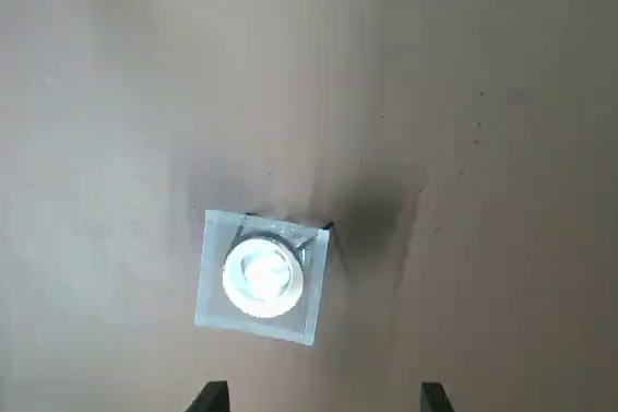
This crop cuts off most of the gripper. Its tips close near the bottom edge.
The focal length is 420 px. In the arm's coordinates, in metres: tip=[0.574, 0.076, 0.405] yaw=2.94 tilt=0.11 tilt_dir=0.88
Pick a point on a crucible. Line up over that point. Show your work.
Crucible: pixel (261, 275)
Going straight down, the gripper lands at: (361, 222)
Gap right in the image ≈ -0.096 m
Gap up in the image ≈ -0.033 m
Image right, in the arm's axes = (cos(yaw), sin(yaw)) = (cos(2.94), sin(2.94)) = (-0.980, 0.200)
Image up, in the arm's axes = (-sin(yaw), cos(yaw)) = (-0.200, -0.980)
Move = gap right × image right + gap up × image up = -0.096 × (-0.980, 0.200) + (-0.033) × (-0.200, -0.980) = (0.101, 0.013) m
Goal = tip + move = (0.574, 0.076) + (0.101, 0.013) = (0.675, 0.089) m
Distance to move = √(0.101² + 0.013²) = 0.102 m
Lined up before moving (within 0.02 m)? 0.102 ≥ 0.02, so no
